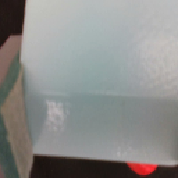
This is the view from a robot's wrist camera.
Q1. Give me the depth of the point at <95, 163>. No need to be exact. Answer in a sentence.
A1. From where the picture was taken, the point at <95, 163> is about 247 millimetres away.

Q2. What distance separates the point at <78, 161> from the camera? No need to be exact. Answer in a sentence.
A2. The camera's distance to the point at <78, 161> comes out to 246 millimetres.

Q3. what's the real distance the point at <95, 163> to the point at <78, 161>
No need to be exact. Answer in a sentence.
A3. The point at <95, 163> and the point at <78, 161> are 24 millimetres apart.

